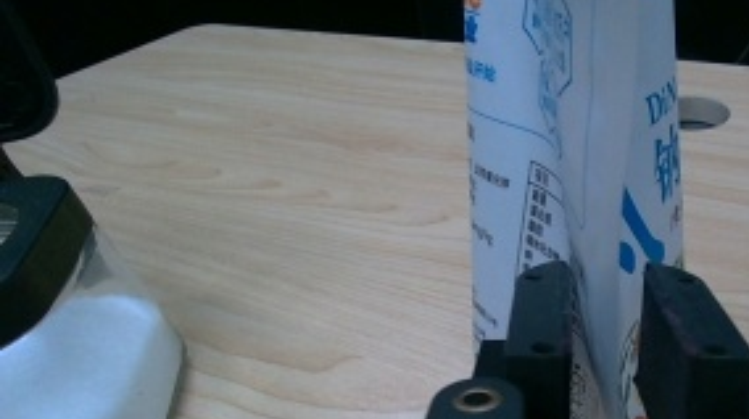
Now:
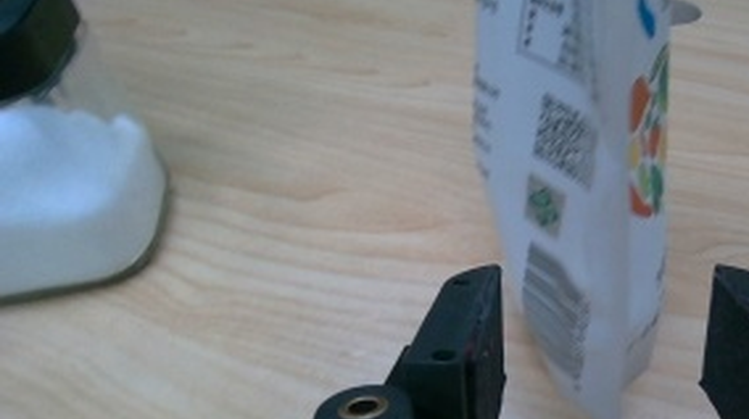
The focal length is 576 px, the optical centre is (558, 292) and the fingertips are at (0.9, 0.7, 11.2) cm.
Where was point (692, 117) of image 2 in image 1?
[721, 246]
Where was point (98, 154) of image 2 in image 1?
[106, 356]
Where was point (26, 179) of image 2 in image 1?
[34, 397]
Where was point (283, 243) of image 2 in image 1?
out of view
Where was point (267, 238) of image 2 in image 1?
out of view
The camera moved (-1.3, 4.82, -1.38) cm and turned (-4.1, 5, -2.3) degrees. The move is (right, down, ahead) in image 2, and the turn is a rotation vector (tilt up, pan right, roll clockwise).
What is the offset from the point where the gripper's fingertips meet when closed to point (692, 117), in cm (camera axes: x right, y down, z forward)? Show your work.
In image 1: (721, 246)
Lens distortion: small
Corrected for the turn = (721, 246) rotated by (4.1, -5, 2.3) degrees = (671, 211)
Parallax in y = 211 - 117 = 94 px
Pixels from centre = 211 - 292 = -81 px
Depth = (focal length * move down - pixels from centre * move ahead) / parallax = (576 * 4.82 - (-81) * (-1.38)) / 94 = (2776.32 - 111.78) / 94 = 2664.54 / 94 = 28.3 cm
Right of the camera = (x - centre x) * depth / focal length = (692 - 558) * 28.3 / 576 = 6.6 cm
Down from the camera = (y - centre y) * depth / focal length = (117 - 292) * 28.3 / 576 = -8.6 cm
Offset = (right, down, depth) - fingertips = (6.6, -8.6, 28.3) - (0.9, 0.7, 11.2) = (5.7, -9.3, 17.1) cm
Between the fingers? no
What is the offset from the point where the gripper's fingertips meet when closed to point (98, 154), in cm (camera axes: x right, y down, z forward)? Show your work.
In image 1: (106, 356)
Lens distortion: small
Corrected for the turn = (106, 356) rotated by (4.1, -5, 2.3) degrees = (19, 297)
Parallax in y = 297 - 154 = 143 px
Pixels from centre = 297 - 292 = 5 px
Depth = (focal length * move down - pixels from centre * move ahead) / parallax = (576 * 4.82 - 5 * (-1.38)) / 143 = (2776.32 - (-6.9)) / 143 = 2783.22 / 143 = 19.5 cm
Right of the camera = (x - centre x) * depth / focal length = (98 - 558) * 19.5 / 576 = -15.6 cm
Down from the camera = (y - centre y) * depth / focal length = (154 - 292) * 19.5 / 576 = -4.7 cm
Offset = (right, down, depth) - fingertips = (-15.6, -4.7, 19.5) - (0.9, 0.7, 11.2) = (-16.5, -5.4, 8.3) cm
Between the fingers? no
